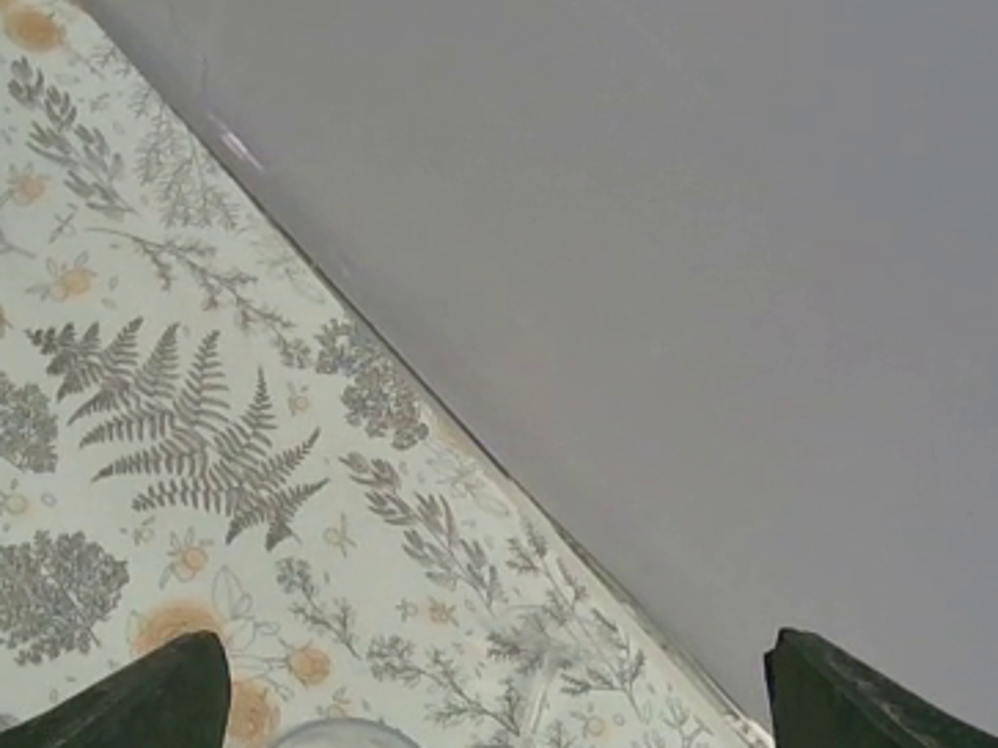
lateral offset of the fern-print cloth at <125, 435> from the gripper fingers in centimeters? Round it. Reply in plain English.
=> Lining my fingers up with the fern-print cloth at <125, 435> takes a sideways move of 18 centimetres left.
